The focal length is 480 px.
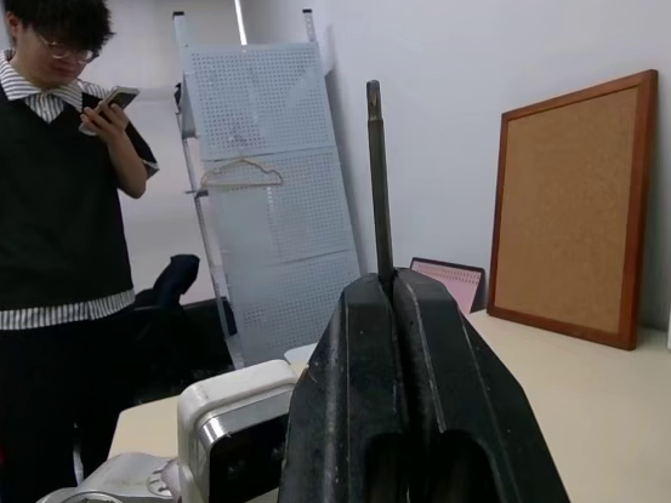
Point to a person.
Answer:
[46,196]

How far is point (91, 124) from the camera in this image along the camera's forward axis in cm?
101.8

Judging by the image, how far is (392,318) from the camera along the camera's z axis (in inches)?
3.02

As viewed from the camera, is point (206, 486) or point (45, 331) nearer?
point (206, 486)

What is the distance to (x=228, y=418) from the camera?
15.9 cm

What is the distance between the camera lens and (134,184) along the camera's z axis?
1141mm

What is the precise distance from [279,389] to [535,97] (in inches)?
32.85

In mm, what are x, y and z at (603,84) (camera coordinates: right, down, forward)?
(401, -251, 702)

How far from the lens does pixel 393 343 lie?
7.1 centimetres

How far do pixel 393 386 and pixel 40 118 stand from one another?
1.172 meters

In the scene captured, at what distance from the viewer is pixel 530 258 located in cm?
80.8

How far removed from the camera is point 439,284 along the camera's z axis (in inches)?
3.40

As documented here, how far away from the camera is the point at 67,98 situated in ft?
3.395

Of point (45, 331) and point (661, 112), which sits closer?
point (661, 112)

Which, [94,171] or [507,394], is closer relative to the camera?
[507,394]

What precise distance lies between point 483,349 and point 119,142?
114.7cm

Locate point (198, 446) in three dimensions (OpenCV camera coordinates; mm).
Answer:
(-46, 65, 160)
